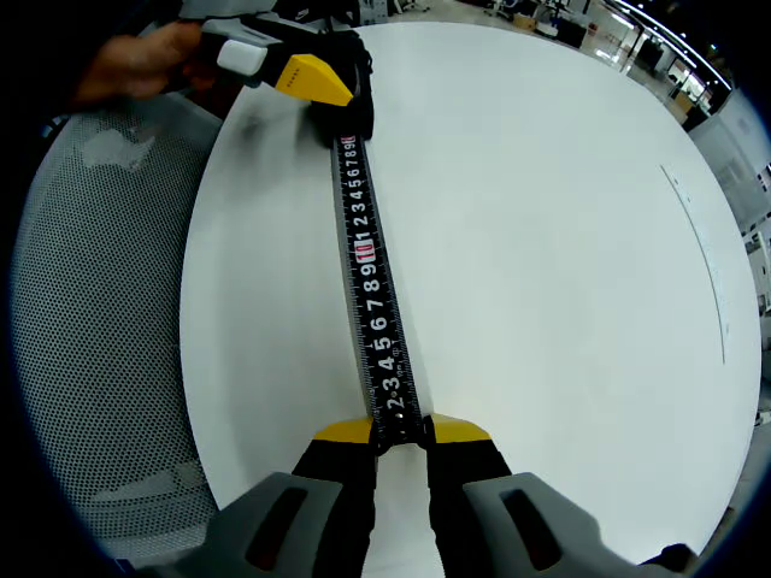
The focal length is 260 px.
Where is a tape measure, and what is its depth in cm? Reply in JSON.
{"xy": [374, 306], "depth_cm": 12.8}
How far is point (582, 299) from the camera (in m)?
0.137
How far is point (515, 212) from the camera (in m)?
0.154
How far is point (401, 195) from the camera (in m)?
0.160
